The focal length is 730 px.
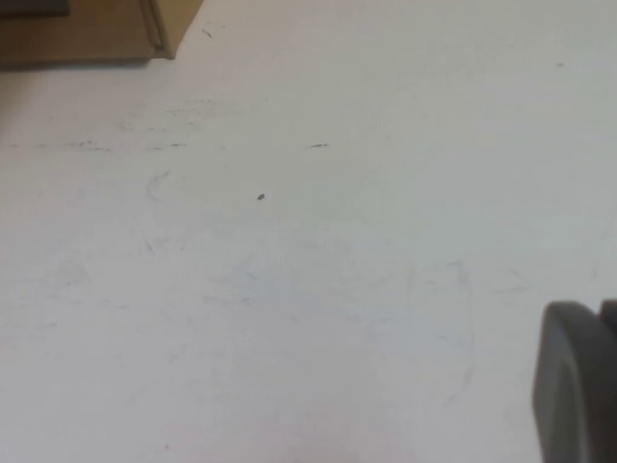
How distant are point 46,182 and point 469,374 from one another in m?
0.248

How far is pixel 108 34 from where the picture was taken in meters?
0.468

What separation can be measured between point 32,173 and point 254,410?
21.2 cm

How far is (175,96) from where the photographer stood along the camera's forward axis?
0.447m

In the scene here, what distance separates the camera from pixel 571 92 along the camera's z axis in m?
0.395

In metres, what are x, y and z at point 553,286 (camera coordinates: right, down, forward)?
(0.098, 0.022, 0.294)

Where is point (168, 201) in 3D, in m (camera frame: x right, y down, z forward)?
(-0.071, -0.015, 0.369)

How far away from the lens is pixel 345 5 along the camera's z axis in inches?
20.09

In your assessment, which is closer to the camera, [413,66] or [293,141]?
[293,141]

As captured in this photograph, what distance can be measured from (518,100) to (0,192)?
28.1 cm

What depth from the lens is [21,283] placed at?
337 millimetres

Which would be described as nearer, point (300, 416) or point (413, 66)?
point (300, 416)

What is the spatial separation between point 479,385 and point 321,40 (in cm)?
28.3

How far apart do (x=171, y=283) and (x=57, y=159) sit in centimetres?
13.4

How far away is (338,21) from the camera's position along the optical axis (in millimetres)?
494

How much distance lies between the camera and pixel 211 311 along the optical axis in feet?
1.011

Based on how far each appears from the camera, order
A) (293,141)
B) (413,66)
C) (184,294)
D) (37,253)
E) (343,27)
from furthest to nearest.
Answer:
(343,27) > (413,66) > (293,141) > (37,253) > (184,294)

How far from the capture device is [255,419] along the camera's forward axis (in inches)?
10.45

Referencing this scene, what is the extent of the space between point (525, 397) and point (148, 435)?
0.440 ft

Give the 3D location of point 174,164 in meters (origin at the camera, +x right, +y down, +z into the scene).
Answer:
(-0.072, -0.036, 0.392)

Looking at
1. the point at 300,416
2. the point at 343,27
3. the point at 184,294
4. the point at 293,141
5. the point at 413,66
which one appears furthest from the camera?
the point at 343,27

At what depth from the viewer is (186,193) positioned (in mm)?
372

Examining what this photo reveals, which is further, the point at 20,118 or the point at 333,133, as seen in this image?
the point at 20,118
